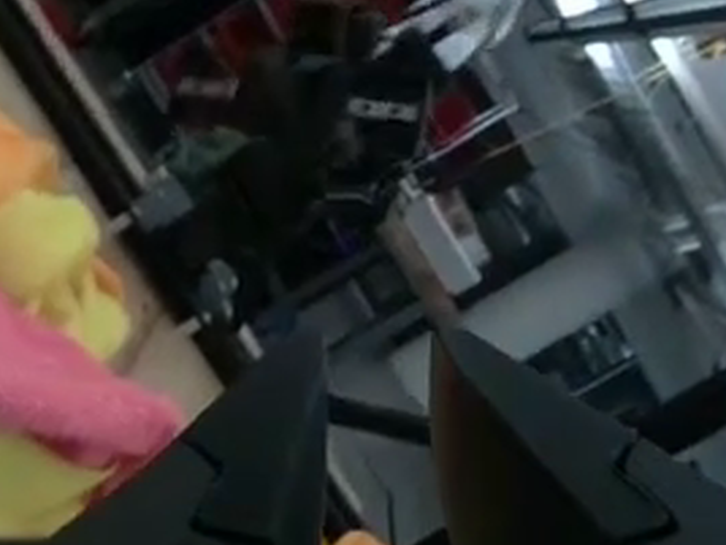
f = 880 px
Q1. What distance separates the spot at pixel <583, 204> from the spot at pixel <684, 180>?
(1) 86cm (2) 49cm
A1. (2) 49cm

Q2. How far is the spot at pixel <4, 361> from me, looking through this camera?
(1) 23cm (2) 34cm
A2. (2) 34cm

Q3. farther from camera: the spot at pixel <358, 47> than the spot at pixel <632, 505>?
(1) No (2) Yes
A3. (2) Yes

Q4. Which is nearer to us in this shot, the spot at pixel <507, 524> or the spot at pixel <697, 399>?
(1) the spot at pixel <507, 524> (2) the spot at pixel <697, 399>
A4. (1) the spot at pixel <507, 524>

